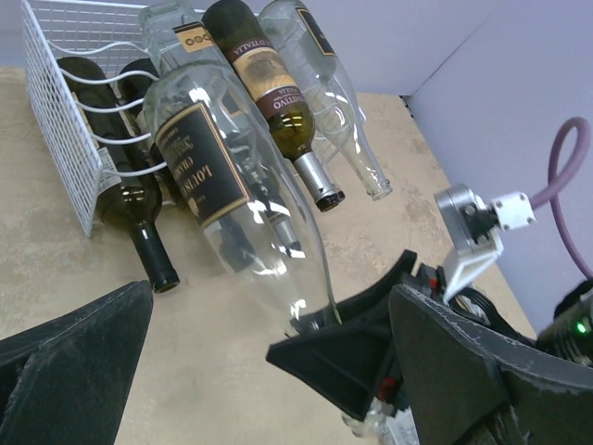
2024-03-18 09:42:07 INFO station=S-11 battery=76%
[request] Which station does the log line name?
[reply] Station S-11
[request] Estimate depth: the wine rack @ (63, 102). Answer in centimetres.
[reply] 36.4
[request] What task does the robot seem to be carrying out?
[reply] It seems to be moving a bottle into or out of a wire rack that holds other bottles.
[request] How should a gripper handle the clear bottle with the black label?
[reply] Hold it firmly but gently and move it slowly, since it looks like glass and could break or knock the other bottles.
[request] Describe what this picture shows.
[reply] Several empty-looking bottles lie in and around a white wire rack on a beige surface, with black gripper parts and cabling in the foreground.
